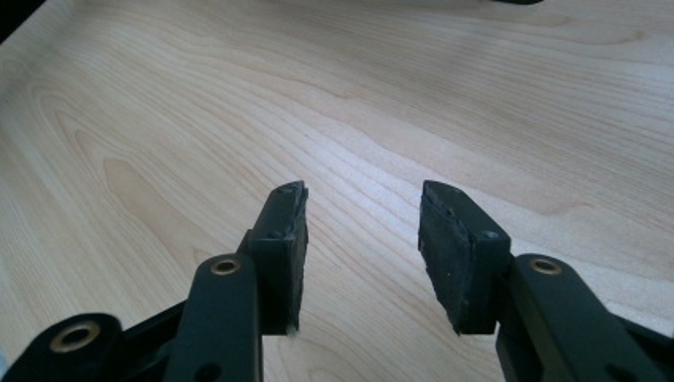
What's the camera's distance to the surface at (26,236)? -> 25.9 cm
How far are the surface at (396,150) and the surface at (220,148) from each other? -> 11.8 cm
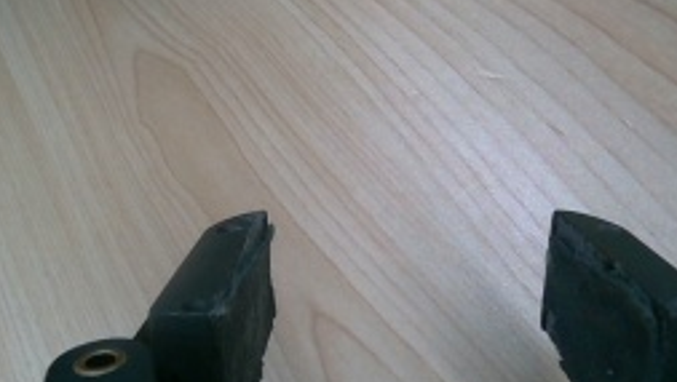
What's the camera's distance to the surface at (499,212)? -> 14.9 cm
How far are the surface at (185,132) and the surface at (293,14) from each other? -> 5.5 cm
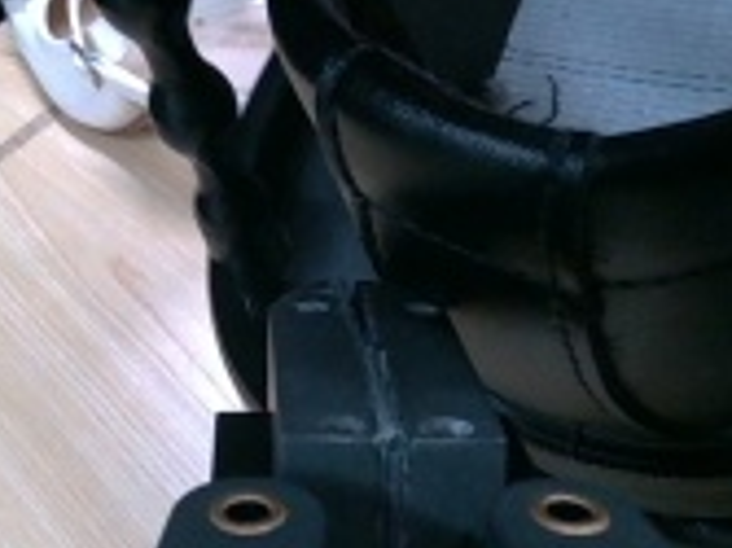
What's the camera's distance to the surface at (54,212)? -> 36.6 cm
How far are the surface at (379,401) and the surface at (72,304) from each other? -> 27.4 cm
